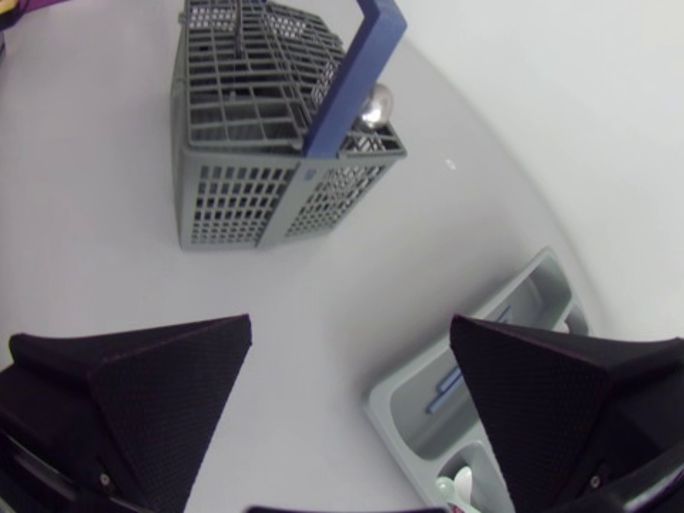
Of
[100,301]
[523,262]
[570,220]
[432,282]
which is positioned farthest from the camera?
[570,220]

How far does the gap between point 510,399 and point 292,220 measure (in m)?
0.196

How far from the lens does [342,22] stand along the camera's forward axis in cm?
58.9

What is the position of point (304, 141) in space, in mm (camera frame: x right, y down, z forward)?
(-21, -61, 165)

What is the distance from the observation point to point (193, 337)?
6.8cm

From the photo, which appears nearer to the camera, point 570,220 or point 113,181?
point 113,181

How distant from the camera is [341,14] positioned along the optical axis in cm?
61.4

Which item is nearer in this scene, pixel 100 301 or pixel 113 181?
pixel 100 301

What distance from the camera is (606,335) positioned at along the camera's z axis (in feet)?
1.708

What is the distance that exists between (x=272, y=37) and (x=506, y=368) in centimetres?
27.0

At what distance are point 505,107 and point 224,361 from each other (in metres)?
0.757

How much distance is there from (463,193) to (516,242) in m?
0.124

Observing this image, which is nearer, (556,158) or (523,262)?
(523,262)

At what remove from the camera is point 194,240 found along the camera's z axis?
0.223 metres

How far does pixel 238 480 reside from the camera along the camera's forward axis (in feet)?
0.582

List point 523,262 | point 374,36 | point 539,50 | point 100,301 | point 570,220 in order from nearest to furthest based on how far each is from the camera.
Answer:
point 374,36 < point 100,301 < point 523,262 < point 539,50 < point 570,220

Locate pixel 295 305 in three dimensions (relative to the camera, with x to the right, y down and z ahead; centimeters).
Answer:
(-3.8, 4.0, 26.0)

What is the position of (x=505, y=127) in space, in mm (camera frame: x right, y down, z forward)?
(373, -293, 633)

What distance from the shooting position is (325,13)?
0.581 m

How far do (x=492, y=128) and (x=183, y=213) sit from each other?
70.3 centimetres

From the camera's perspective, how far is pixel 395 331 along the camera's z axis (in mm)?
291

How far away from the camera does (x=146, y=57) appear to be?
300 mm

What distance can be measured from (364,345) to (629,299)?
0.678 metres
